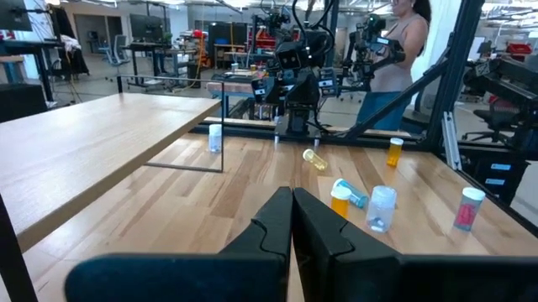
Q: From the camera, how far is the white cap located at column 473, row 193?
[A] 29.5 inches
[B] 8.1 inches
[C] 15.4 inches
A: [C] 15.4 inches
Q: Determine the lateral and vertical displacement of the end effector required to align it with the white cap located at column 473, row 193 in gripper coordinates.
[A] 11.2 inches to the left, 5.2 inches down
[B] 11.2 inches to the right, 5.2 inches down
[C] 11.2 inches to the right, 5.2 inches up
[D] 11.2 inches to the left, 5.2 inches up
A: [B] 11.2 inches to the right, 5.2 inches down
